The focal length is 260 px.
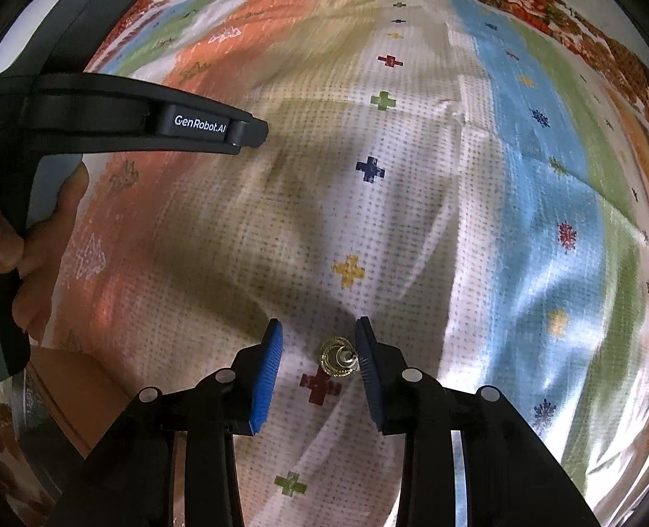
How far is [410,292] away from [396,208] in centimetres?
4.4

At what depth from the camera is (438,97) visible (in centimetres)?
14.2

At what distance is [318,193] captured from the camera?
0.446 ft

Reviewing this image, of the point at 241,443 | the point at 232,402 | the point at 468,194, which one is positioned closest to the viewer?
the point at 232,402

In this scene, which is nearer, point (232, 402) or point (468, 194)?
point (232, 402)

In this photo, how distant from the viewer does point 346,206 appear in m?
0.133

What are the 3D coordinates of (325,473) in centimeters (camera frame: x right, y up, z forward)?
(0.0, -10.2, 9.8)

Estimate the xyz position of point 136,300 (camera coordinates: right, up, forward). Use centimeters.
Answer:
(-11.5, -2.2, 13.0)

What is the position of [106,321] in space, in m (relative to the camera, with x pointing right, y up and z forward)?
(-0.148, -0.040, 0.129)

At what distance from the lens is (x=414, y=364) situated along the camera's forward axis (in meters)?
0.110

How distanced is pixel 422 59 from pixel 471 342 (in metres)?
0.212

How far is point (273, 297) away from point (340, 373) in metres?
0.048

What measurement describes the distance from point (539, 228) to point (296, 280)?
0.489 feet

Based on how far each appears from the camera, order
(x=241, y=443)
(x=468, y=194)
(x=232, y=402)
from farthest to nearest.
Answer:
(x=468, y=194) → (x=241, y=443) → (x=232, y=402)

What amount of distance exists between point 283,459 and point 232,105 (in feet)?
0.746

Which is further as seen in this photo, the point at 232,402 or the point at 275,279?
the point at 275,279

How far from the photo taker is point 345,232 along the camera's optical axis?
0.130m

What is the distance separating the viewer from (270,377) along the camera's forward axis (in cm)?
8.9

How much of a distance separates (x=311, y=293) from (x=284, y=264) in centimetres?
2.0

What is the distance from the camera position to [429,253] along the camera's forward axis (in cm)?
12.4

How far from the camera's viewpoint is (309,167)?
0.140 meters

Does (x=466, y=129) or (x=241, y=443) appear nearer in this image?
(x=241, y=443)

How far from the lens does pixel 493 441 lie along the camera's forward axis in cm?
4.7
